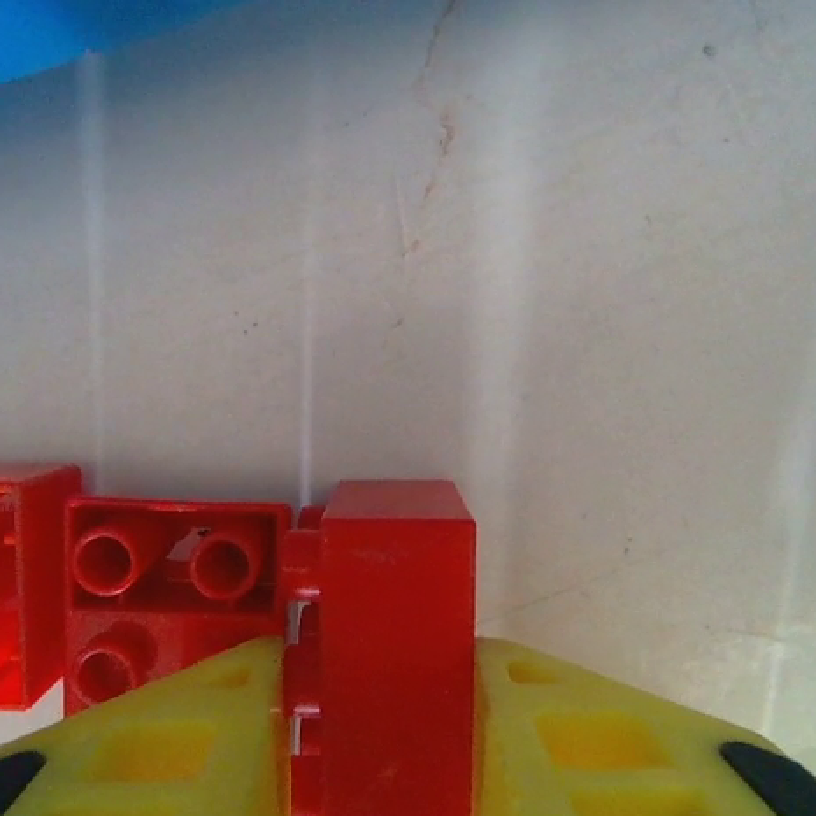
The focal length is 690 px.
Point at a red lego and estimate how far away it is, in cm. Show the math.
Location: (395, 599)
Endpoints: (285, 661), (472, 661)
Size in pixels = 472 - 285 = 187 px
True size ~ 2.3 cm
Depth = focal length * true size / size in pixels = 690 * 2.3 / 187 = 8.5 cm
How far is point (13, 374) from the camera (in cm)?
11.3
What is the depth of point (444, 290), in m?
0.11
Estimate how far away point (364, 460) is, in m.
0.11
